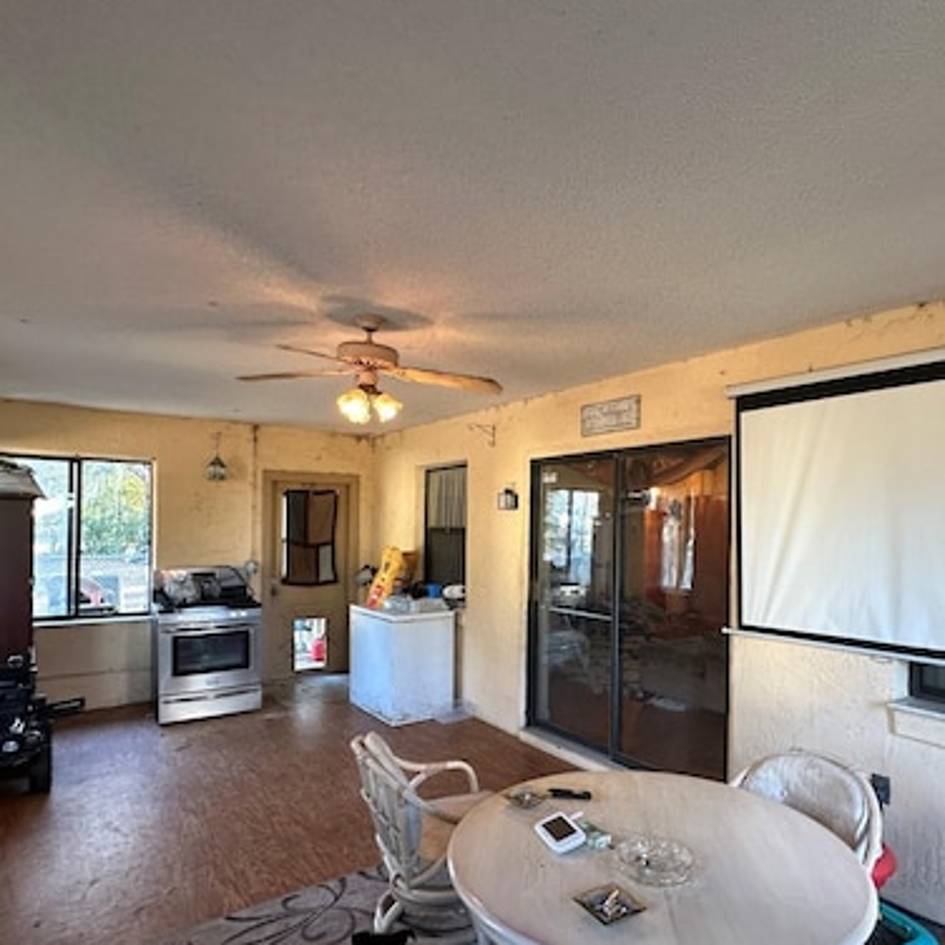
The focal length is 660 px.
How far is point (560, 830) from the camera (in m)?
1.844
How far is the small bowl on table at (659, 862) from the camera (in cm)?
175.0
